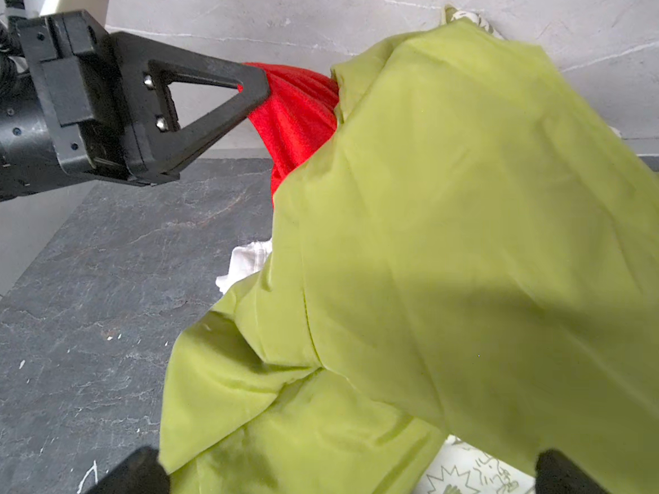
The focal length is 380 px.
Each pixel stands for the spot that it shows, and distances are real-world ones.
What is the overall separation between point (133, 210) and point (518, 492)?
57.0 centimetres

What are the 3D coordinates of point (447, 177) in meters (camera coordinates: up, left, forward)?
(0.035, -0.064, 0.202)

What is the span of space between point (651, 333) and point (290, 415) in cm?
20.2

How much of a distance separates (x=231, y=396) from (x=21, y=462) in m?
0.311

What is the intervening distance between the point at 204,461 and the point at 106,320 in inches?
11.53

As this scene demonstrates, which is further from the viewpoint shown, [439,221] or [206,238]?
[206,238]

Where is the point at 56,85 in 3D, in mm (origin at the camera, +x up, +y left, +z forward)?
(67, 121, 176)

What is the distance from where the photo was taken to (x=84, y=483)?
0.349 metres

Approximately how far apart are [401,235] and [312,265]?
5.7 cm

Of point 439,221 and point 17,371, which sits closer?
point 439,221

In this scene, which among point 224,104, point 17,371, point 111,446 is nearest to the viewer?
point 224,104

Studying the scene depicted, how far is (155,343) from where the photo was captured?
0.412 metres

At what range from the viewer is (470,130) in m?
0.195

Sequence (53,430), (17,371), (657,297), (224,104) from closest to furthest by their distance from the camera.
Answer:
(657,297), (224,104), (53,430), (17,371)

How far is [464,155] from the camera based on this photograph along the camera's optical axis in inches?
7.74

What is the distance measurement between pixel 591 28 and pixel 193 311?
445 millimetres

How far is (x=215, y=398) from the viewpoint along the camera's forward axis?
23.6 centimetres

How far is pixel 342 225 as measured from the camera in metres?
0.232

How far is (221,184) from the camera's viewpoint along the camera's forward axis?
0.531m

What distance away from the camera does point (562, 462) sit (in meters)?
0.082

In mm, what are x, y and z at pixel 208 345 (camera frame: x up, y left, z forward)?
(-59, 77, 247)

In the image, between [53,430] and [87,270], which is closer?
[53,430]

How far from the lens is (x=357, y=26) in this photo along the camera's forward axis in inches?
14.73
